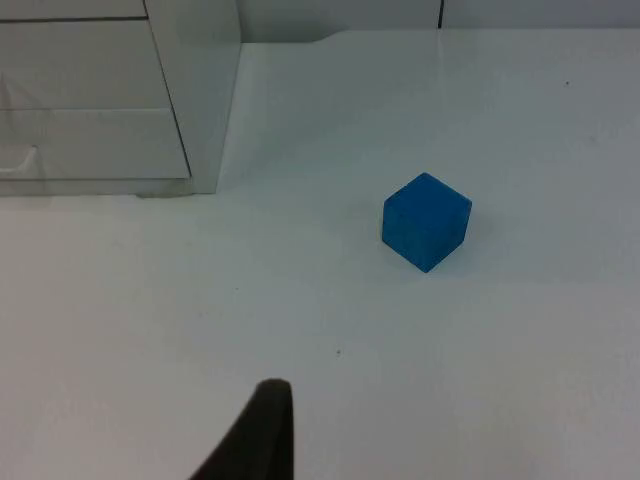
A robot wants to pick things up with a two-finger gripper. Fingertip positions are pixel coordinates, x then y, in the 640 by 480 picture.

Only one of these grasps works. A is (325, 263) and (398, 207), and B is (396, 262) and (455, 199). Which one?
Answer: B

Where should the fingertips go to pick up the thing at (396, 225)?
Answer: [[375, 212], [452, 264]]

